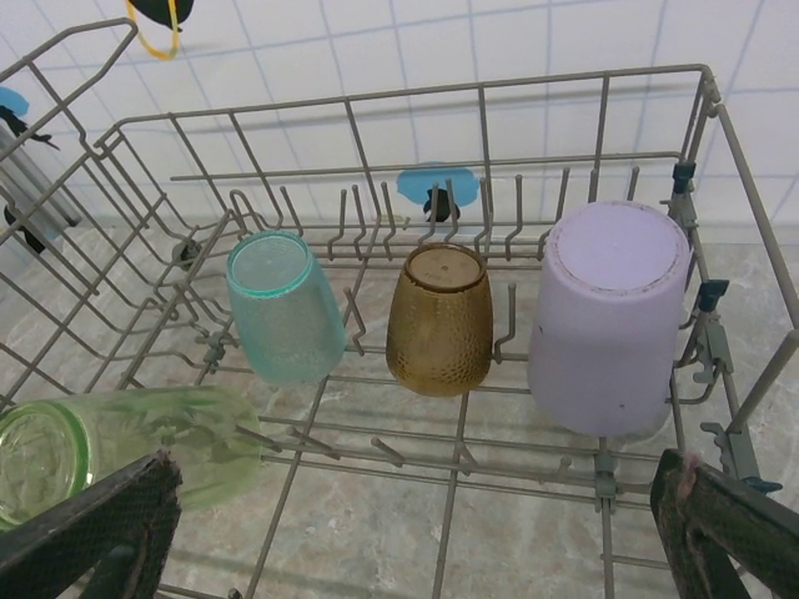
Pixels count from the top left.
Is the gap between the fingertips and the dish rack at column 649, row 77 smaller than 0.6 m?

Yes.

teleop check: sideways distance from claw to the teal cup at column 289, row 311 in m?

left 0.076

How far back from the lens is the amber cup at column 437, row 318 in m? Just the number.

0.285

how far is the lavender cup at column 611, row 318 away from the gripper tips
(Unit: m) Just the number.

0.149

In the direction the fingers point, how far is the teal cup at column 289, row 311 ahead of the jaws in m? Just the number.

0.197

Which side of the fingers is the green cup at column 119, row 442 on, and how far over in m?

left 0.140

Estimate how much forward motion is left before the fingertips come level with the green cup at column 119, row 442. (Unit: m) Just the number.

0.106

